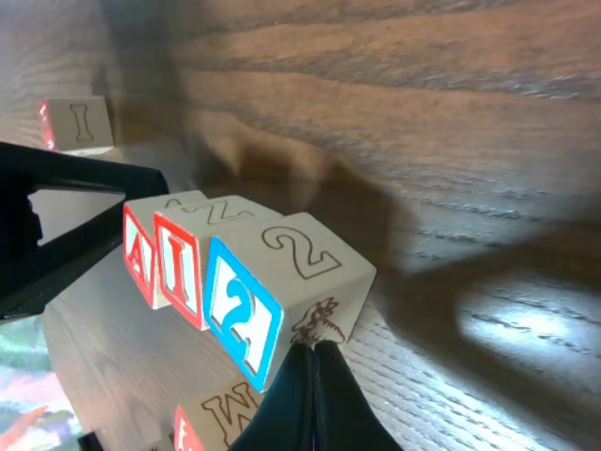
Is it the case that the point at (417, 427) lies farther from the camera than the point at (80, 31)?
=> No.
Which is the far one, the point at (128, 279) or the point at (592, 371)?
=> point at (128, 279)
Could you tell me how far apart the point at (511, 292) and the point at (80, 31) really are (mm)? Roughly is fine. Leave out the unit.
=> 272
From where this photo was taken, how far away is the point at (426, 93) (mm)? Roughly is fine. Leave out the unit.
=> 81
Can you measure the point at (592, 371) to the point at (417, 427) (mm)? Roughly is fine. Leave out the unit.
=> 47
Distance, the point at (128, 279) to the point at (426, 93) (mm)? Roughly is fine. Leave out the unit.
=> 245
